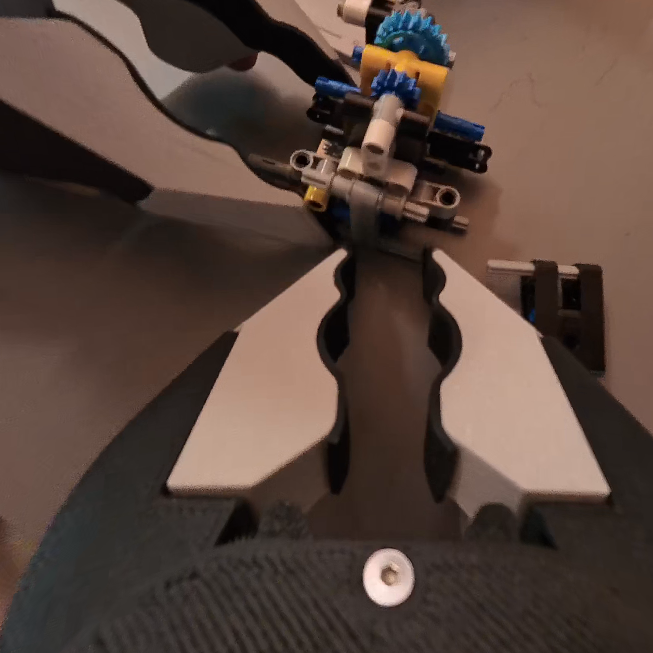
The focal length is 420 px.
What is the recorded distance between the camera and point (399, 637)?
1.88 inches

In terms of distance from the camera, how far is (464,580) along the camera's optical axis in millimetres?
51

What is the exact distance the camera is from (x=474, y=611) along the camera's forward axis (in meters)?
0.05

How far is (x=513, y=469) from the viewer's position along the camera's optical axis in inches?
2.56

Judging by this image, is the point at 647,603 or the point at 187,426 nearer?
the point at 647,603

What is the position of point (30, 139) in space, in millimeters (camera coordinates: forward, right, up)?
(98, -62, 41)

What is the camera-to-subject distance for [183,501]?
69mm

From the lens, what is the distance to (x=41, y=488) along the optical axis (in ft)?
0.51

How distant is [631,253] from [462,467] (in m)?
0.13

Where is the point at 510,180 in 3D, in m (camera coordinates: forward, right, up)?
(0.156, 0.076, 0.060)

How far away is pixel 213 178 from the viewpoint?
0.12 metres

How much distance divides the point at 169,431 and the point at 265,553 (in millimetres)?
31

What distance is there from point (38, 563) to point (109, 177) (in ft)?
0.26

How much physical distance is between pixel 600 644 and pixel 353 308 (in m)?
0.12

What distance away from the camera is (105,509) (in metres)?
0.07

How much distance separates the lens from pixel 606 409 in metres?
0.07

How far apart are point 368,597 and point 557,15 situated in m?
0.23

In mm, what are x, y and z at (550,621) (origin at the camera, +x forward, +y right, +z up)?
(46, 25, -32)

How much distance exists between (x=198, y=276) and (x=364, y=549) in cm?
12.7
